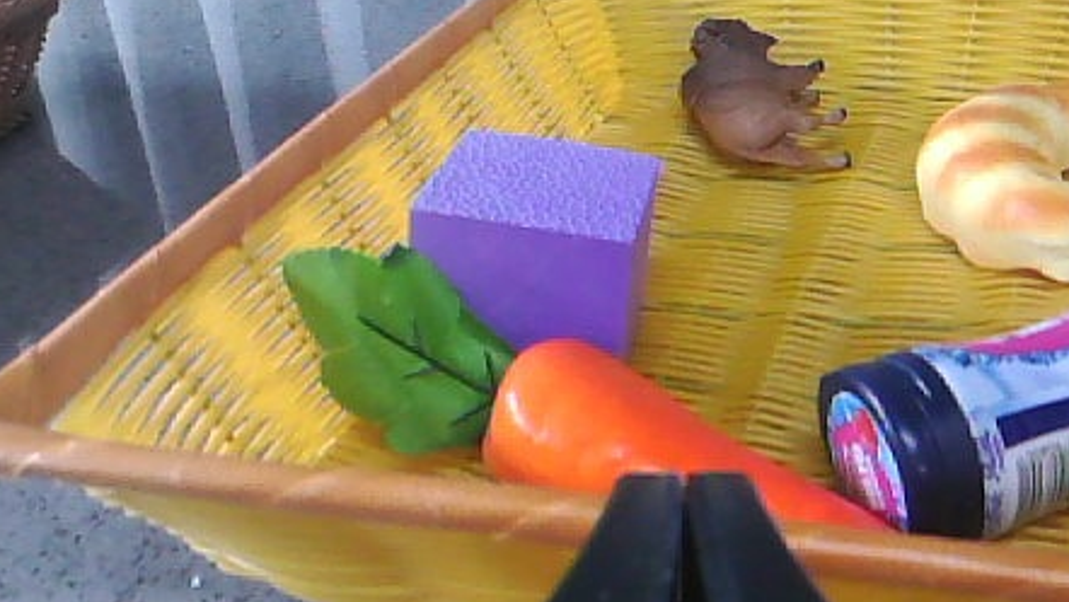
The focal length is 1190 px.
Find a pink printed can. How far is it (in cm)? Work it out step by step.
Position in the image: (966, 441)
Opposite edges: (996, 338), (1042, 514)
Size in the image = sqrt((1042 - 996)^2 + (514 - 338)^2) = 182 px
Real size ≈ 4.2 cm
Distance from the camera = focal length * real size / size in the image = 1190 * 4.2 / 182 = 27.5 cm
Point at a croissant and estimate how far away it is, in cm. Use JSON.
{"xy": [992, 158], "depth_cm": 39.5}
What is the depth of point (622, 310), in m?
0.32
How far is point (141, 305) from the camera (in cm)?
28.5
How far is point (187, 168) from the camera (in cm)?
52.7
